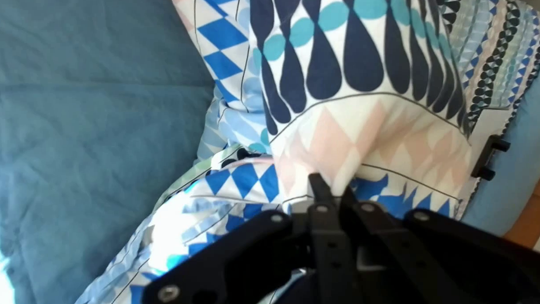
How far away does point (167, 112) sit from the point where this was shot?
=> 13.2 inches.
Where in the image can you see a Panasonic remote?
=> Can't see any Panasonic remote.
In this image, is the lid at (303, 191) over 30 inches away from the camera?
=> No lid in view.
